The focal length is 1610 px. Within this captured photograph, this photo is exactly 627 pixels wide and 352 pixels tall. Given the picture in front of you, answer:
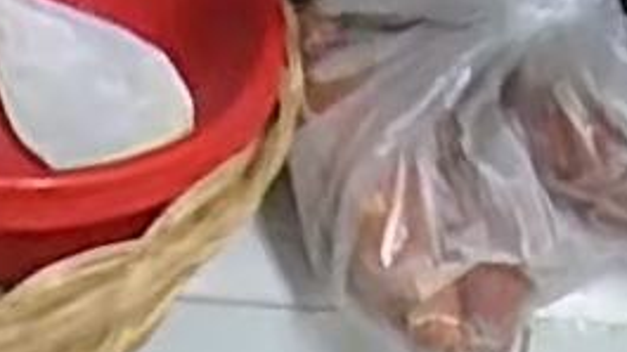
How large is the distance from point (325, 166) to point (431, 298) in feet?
0.189

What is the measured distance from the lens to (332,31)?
586mm

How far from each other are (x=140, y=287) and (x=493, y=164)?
0.132m

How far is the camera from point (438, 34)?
52.3cm

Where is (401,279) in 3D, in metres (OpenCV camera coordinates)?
(0.028, 0.034, 0.526)

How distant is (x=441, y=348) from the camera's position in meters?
0.524

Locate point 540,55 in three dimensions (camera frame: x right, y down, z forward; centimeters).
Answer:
(7.3, -3.9, 51.9)

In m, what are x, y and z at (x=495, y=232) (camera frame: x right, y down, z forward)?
(0.059, 0.019, 0.528)

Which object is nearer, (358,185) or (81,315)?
(81,315)

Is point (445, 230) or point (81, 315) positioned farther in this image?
point (445, 230)

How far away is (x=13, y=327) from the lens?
466 millimetres

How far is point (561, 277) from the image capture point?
1.778ft

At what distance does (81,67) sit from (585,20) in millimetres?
183

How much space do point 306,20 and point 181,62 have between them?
0.048m

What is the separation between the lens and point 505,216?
1.740 ft

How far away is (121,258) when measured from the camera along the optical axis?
480 millimetres

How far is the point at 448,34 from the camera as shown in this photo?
52.1cm

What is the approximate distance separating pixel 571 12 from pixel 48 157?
18.7 centimetres

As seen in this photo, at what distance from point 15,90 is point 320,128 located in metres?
0.110

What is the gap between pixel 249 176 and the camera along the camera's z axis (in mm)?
517
